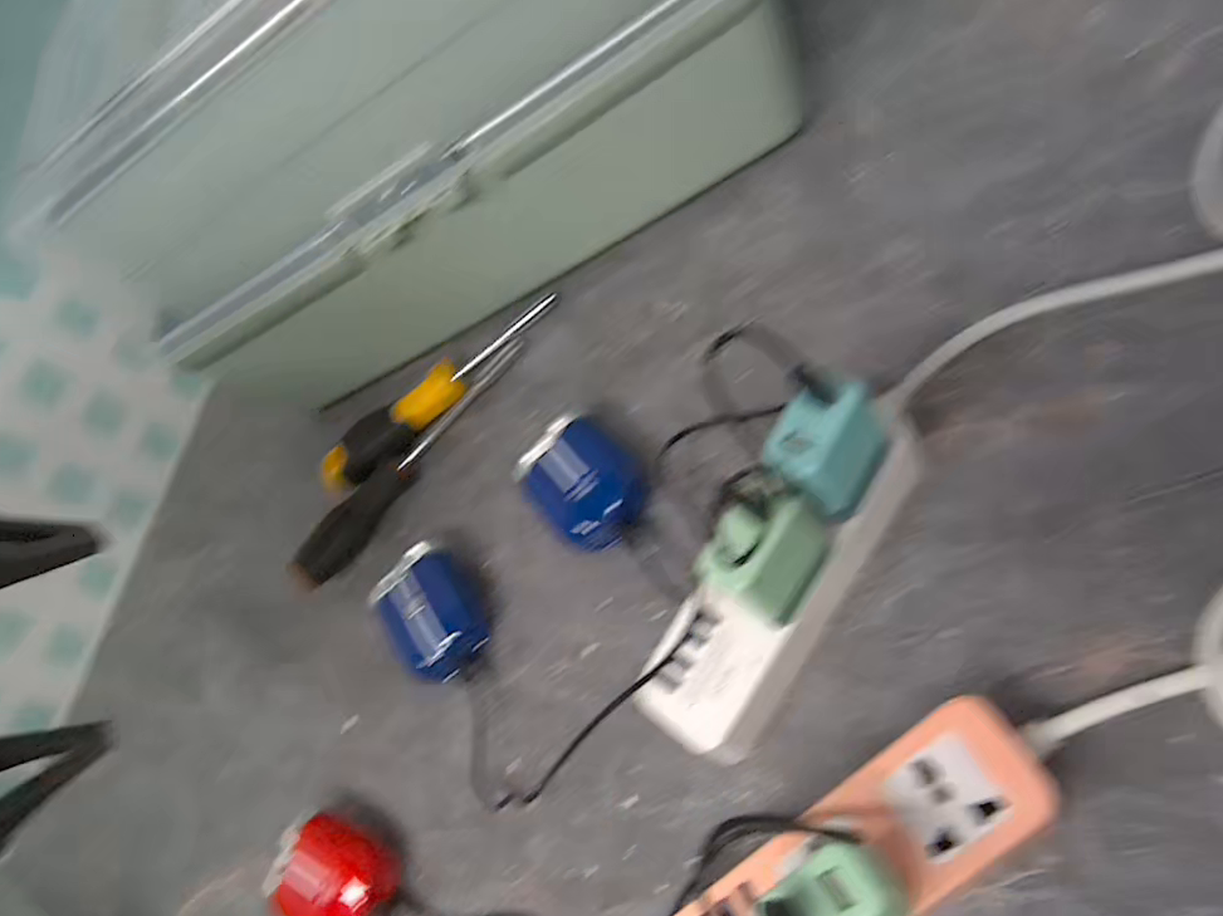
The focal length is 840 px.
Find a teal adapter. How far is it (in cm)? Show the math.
Pixel: (822, 450)
Edges: (794, 488), (870, 401)
Span in the image = sqrt((870 - 794)^2 + (488 - 401)^2) = 116 px
Real span ≈ 4.5 cm
Depth = focal length * real span / span in the image = 840 * 4.5 / 116 = 32.6 cm
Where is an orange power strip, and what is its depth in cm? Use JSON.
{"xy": [957, 796], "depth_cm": 30.4}
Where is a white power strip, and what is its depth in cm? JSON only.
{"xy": [713, 701], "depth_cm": 36.1}
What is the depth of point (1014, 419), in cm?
36.9
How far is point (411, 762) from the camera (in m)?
0.471
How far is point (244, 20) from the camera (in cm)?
39.3
